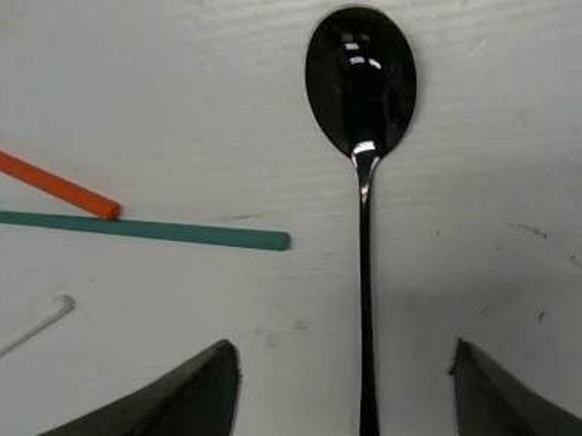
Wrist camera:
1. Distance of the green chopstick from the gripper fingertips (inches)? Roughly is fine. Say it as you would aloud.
five inches
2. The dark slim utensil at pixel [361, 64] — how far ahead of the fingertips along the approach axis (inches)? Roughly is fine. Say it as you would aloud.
four inches
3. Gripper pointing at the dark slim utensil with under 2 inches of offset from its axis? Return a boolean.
true
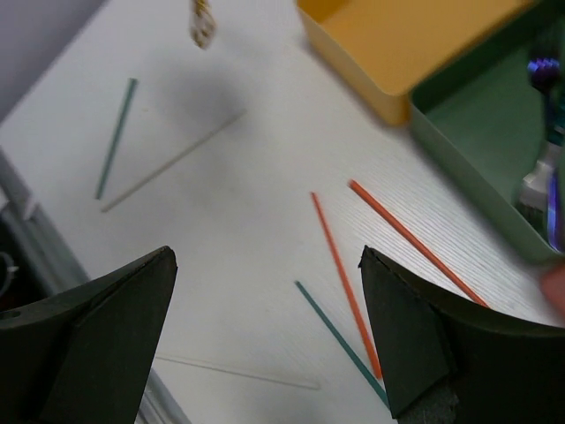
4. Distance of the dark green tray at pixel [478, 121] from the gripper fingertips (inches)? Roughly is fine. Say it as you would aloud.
twelve inches
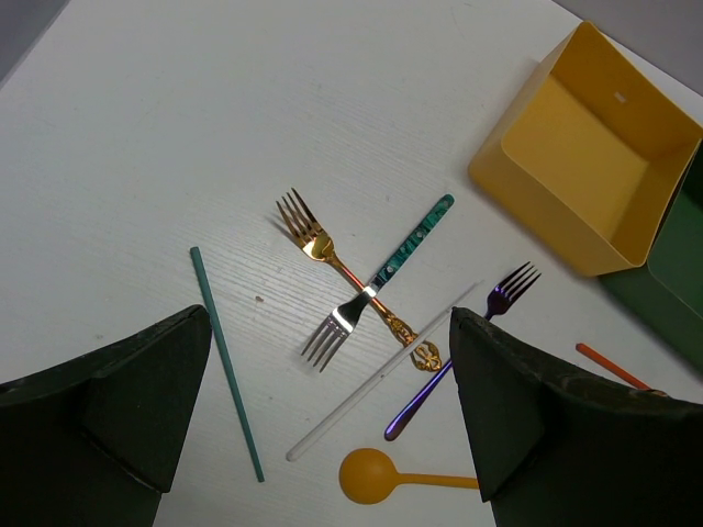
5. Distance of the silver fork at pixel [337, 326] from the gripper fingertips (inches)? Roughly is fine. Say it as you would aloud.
nine inches
